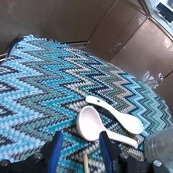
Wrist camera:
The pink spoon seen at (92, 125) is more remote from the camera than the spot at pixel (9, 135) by 5.5cm.
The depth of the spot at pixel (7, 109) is 12.3cm.
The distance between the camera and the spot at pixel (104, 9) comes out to 34.9cm.
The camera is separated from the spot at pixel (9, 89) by 14.2cm.
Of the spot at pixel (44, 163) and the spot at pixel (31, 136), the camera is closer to the spot at pixel (44, 163).
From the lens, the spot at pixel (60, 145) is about 9.6cm away.
